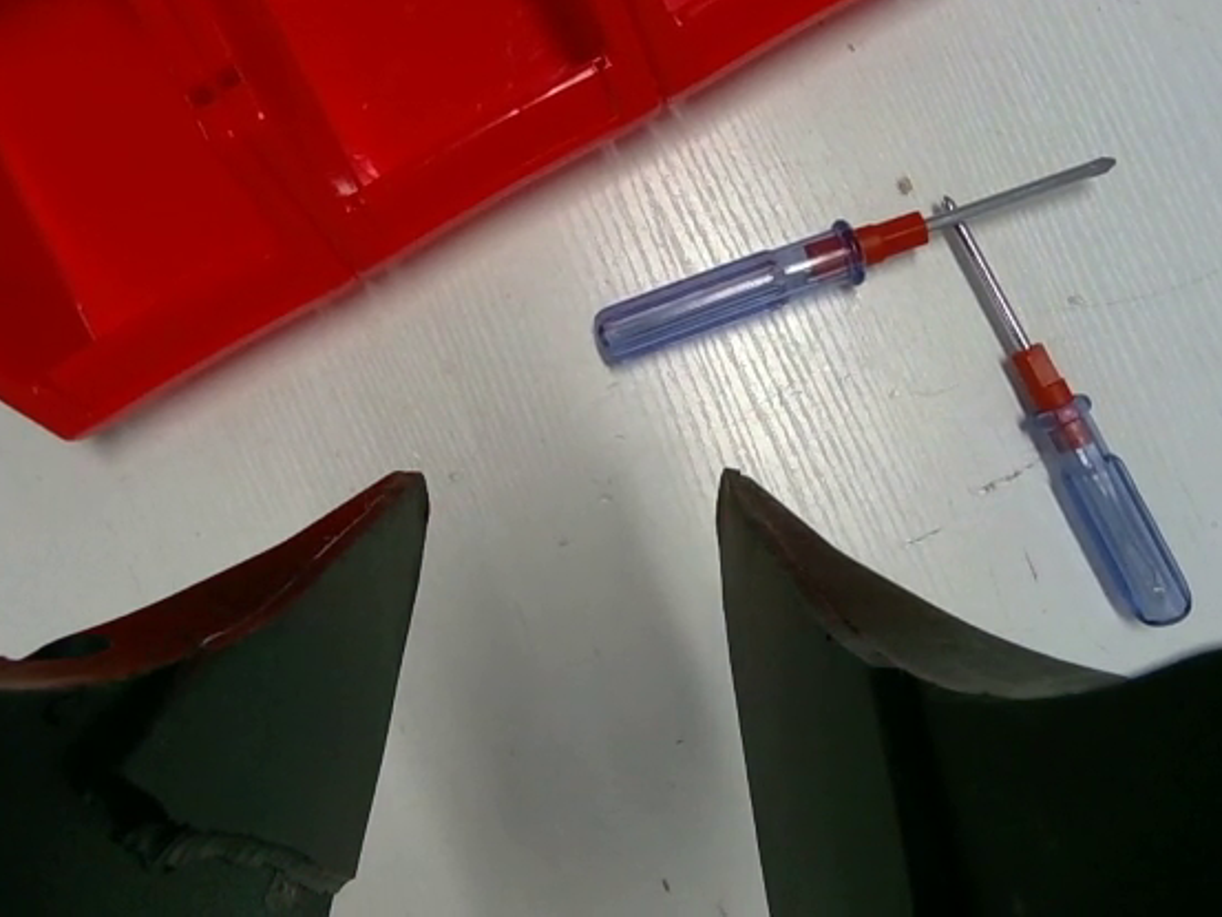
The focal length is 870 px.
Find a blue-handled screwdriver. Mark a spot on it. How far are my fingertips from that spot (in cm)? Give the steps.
Where the fingertips would meet: pixel (569, 496), depth ≈ 14.9 cm
Blue-handled screwdriver: pixel (1123, 542), depth ≈ 29.4 cm
Forward = object depth − fingertip depth = 29.4 − 14.9 = 14.5 cm
Right of the fingertips ≈ 18.4 cm
Down from the fingertips ≈ 3.2 cm
Total distance = √(forward² + right² + down²) = √(14.5² + 18.4² + 3.2²) = 23.6 cm
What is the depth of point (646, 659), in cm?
31.4
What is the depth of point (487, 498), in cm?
32.0
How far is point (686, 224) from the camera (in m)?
0.320
